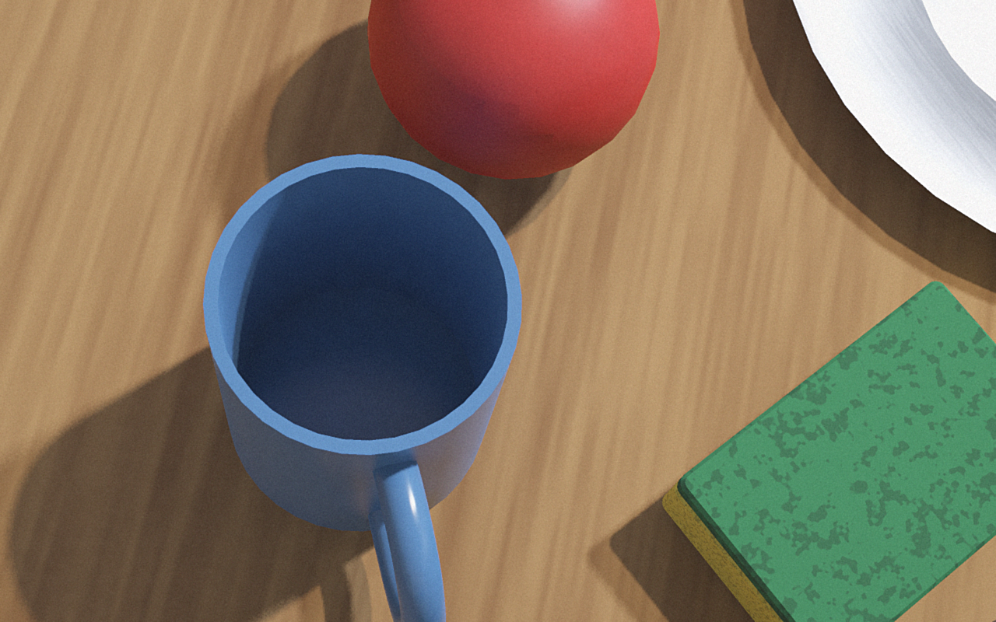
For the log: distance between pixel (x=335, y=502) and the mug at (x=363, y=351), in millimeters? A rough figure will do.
55
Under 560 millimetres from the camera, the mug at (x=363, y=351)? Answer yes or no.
Yes.
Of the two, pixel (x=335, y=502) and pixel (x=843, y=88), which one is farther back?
pixel (x=843, y=88)
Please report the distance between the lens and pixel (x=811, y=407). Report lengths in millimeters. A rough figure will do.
404
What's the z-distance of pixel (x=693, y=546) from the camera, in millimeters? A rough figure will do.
416
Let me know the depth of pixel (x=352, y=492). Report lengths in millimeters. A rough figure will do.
365
